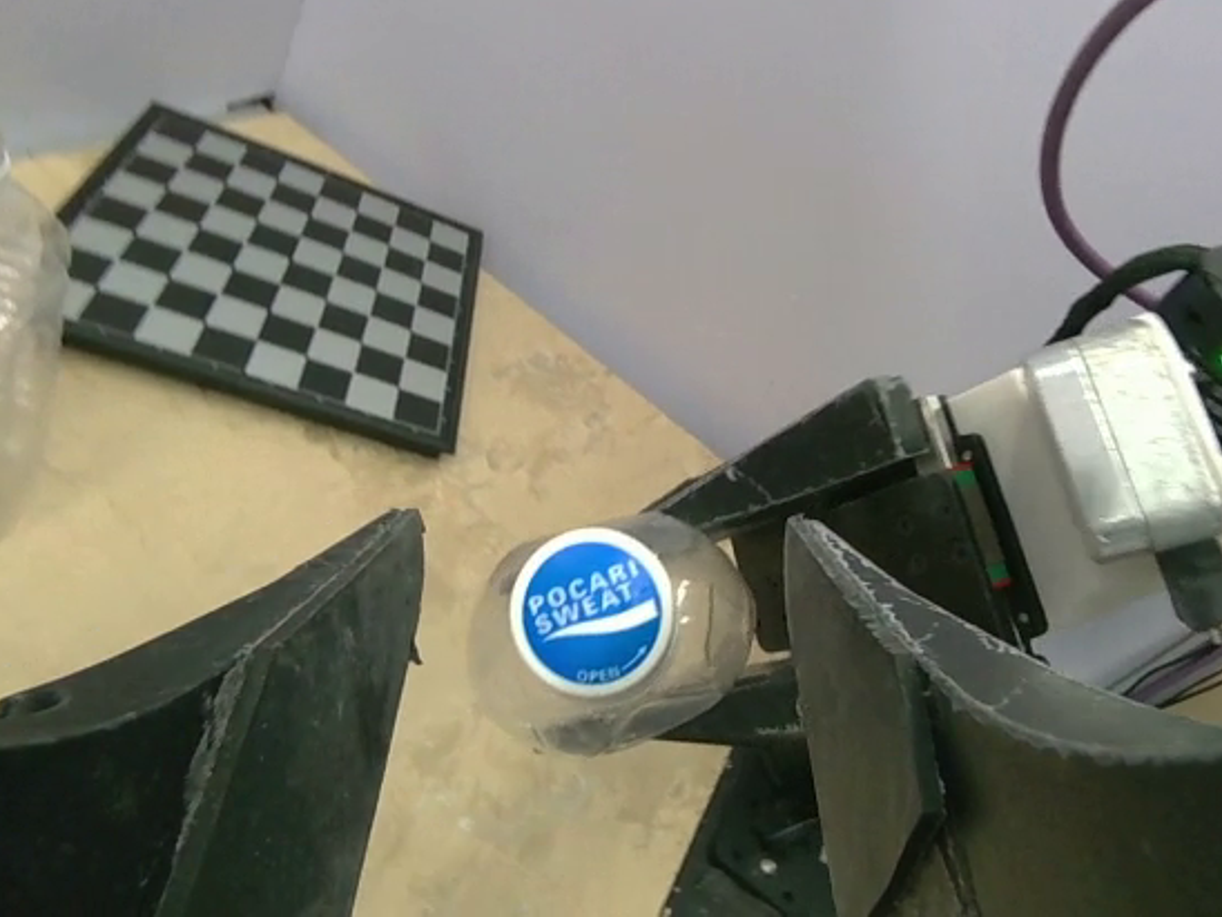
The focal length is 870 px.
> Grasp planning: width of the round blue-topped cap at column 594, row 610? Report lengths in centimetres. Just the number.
2.8
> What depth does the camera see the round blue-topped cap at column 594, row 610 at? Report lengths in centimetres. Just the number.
15.3
